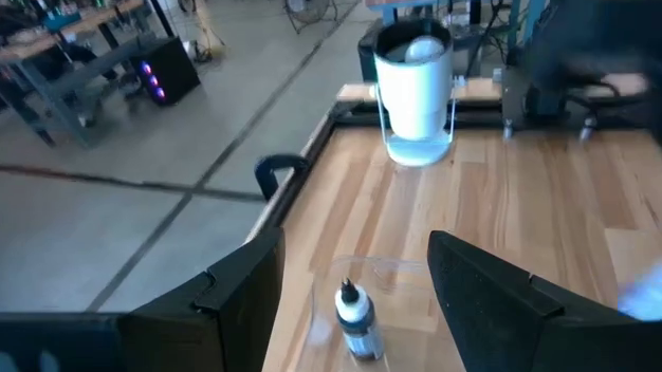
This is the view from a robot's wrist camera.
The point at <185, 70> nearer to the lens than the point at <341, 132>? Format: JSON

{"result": false}

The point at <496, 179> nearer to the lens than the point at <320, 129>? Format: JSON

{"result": true}

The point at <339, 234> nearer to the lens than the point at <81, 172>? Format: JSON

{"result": true}

